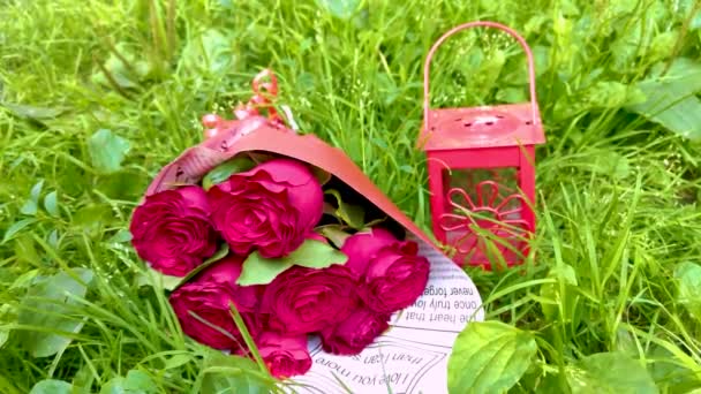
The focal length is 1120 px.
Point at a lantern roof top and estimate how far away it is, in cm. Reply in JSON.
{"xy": [482, 128], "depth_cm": 77.1}
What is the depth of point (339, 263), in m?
0.69
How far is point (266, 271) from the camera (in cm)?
68.9
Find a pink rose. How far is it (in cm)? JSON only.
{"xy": [268, 207], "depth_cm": 67.0}
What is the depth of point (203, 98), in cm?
96.2
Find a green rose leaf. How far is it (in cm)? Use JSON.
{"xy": [283, 264], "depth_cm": 69.2}
